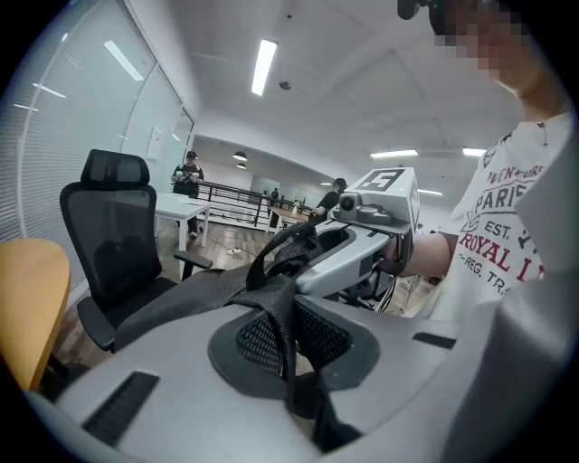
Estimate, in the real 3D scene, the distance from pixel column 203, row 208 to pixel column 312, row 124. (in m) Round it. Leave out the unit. 3.5
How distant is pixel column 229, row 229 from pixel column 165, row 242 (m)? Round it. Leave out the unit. 1.6
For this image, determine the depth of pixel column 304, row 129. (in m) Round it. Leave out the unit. 3.2
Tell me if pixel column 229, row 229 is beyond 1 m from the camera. Yes
